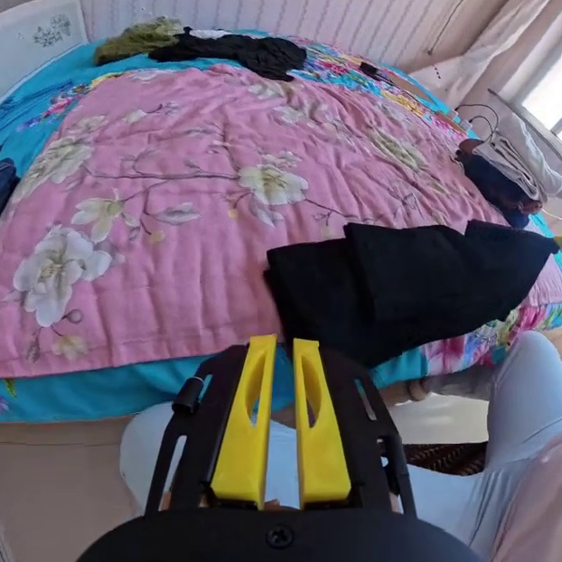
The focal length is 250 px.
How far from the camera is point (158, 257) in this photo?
0.312 m

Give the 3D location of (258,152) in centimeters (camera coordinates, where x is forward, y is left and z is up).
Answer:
(46.5, 4.3, 24.8)

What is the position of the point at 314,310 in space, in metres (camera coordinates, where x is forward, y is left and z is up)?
(0.306, -0.041, -0.035)

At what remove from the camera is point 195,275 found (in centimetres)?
31.5

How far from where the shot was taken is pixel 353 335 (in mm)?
312

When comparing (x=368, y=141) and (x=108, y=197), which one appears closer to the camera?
(x=108, y=197)

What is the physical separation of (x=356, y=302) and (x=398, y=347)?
98 mm

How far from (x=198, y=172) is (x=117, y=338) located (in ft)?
0.927

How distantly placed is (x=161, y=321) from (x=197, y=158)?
0.290 m

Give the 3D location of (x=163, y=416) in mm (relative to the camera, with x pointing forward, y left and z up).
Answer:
(244, 138, -148)

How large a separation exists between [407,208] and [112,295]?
55.8cm

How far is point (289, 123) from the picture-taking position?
22.94 inches

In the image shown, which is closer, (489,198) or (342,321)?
(342,321)

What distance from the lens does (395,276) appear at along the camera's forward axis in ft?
1.088

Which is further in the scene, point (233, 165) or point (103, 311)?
point (233, 165)

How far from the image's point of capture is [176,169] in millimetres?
389

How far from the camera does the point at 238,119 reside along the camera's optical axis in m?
0.528

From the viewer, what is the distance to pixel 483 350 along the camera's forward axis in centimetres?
49.0

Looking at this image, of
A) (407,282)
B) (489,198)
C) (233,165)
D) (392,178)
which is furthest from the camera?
(489,198)

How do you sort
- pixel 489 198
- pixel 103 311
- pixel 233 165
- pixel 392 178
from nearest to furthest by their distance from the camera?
pixel 103 311 < pixel 233 165 < pixel 392 178 < pixel 489 198

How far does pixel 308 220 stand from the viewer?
0.402 m

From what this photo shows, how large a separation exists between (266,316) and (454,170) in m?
0.853

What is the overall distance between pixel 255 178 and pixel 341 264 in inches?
8.33
